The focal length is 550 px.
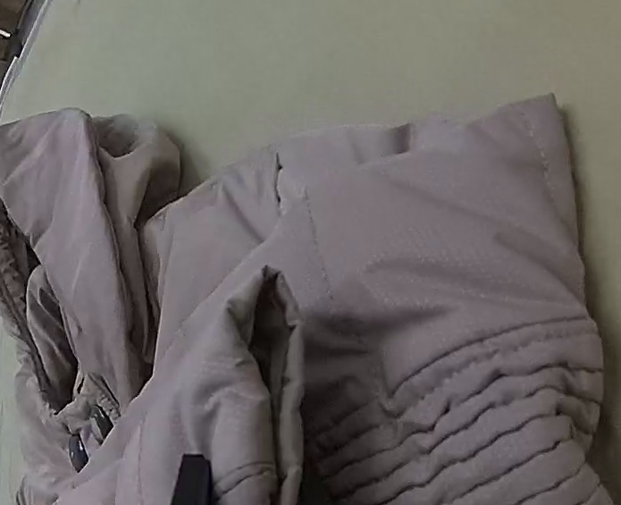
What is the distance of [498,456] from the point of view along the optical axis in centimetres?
9.2

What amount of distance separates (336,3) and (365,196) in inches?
6.48

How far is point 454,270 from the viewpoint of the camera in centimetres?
11.3

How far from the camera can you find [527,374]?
99 mm

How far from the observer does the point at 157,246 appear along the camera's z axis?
24.7 cm

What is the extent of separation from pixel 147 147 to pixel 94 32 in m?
0.458

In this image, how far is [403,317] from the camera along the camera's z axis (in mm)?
113

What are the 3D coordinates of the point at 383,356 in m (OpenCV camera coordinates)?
(0.016, 0.022, 0.114)

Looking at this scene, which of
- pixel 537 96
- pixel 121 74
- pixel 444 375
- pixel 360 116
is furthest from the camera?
pixel 121 74

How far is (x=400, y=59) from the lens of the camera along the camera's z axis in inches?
8.42

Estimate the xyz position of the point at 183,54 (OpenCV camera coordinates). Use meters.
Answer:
(-0.092, -0.152, 0.389)

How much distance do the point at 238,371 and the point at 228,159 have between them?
0.673 ft

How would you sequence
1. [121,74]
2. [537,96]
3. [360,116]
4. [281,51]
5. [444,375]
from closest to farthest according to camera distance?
[444,375] → [537,96] → [360,116] → [281,51] → [121,74]

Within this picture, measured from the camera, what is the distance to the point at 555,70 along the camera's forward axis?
157mm

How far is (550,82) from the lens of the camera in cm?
15.7

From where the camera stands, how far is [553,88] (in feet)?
0.511

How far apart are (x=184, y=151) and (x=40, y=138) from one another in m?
0.105

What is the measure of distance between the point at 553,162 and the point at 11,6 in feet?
8.954

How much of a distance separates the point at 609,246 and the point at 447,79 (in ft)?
0.293

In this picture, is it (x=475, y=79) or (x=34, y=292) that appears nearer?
(x=475, y=79)

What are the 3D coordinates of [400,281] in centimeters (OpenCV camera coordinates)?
(2.0, 0.6, 11.8)

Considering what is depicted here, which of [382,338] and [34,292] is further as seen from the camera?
[34,292]

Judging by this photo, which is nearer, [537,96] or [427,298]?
[427,298]
